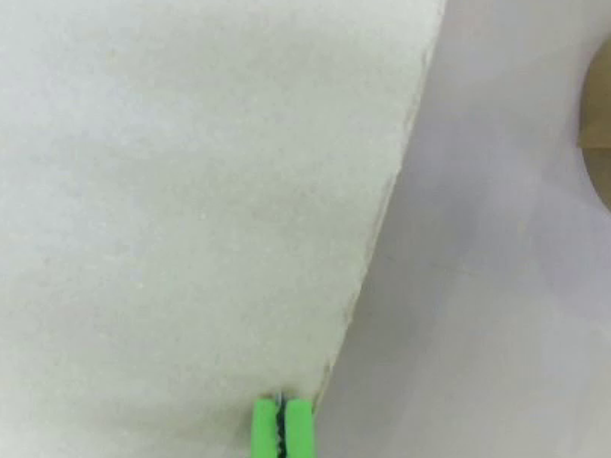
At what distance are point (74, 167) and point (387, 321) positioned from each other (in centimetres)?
17.1

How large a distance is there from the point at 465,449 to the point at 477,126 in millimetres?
167

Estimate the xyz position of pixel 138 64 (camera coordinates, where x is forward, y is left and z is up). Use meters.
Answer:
(0.111, 0.036, 0.037)

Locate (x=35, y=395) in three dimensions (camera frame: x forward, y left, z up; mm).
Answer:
(130, 74, -45)

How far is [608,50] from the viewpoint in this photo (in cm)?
21.7

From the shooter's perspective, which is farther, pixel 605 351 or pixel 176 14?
pixel 605 351

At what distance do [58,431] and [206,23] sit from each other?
0.115m

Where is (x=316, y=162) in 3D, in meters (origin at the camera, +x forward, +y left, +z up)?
(0.119, -0.003, 0.015)

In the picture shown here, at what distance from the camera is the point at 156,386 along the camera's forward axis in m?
0.131

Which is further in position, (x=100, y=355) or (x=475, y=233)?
(x=475, y=233)

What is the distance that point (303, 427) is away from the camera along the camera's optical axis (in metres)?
0.123

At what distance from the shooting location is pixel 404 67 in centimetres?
11.5

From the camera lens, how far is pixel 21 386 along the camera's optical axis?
0.424 feet

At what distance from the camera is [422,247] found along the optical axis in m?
0.242

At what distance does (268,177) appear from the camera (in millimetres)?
119

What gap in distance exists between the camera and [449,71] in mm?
227

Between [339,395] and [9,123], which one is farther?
[339,395]

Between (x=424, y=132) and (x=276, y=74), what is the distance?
132 millimetres

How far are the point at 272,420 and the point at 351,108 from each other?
2.97 inches

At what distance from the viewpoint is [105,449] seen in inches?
5.35

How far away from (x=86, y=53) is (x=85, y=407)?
0.091 meters
